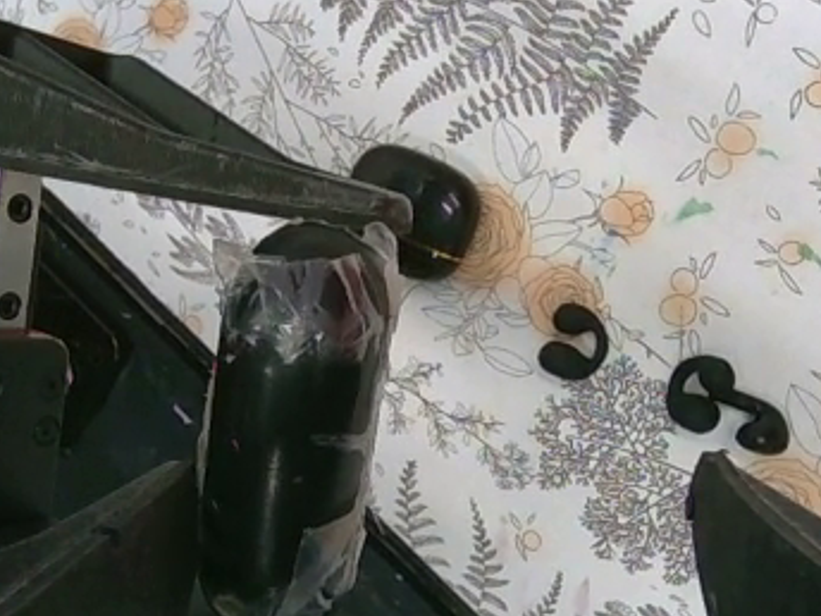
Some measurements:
Q1. Left of the end effector or right of it, where's the tiny black earbud seen at (767,430)?
A. right
B. left
A1. A

Q2. In order to align with the small black earbud seen at (576,318), should the arm translate left or right?
A. right
B. left
A2. A

Q3. How far is the tiny black earbud seen at (767,430) in front of your fingers, counting only the gripper's forward direction?
A. 10cm
B. 15cm
A3. A

